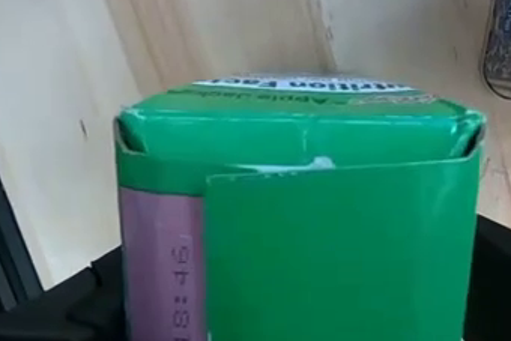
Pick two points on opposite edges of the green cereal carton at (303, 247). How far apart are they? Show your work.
True size ≈ 4.5 cm
Edge pixels: (122, 247), (472, 247)
Size in pixels = 472 - 122 = 350 px
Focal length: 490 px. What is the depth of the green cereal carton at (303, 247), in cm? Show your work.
Distance from the camera = focal length * true size / size in pixels = 490 * 4.5 / 350 = 6.3 cm
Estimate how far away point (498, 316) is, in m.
0.079
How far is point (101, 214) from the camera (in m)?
0.191
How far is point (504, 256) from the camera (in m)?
0.077
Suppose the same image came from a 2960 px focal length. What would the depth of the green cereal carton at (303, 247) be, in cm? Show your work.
Distance from the camera = focal length * true size / size in pixels = 2960 * 4.5 / 350 = 38.1 cm
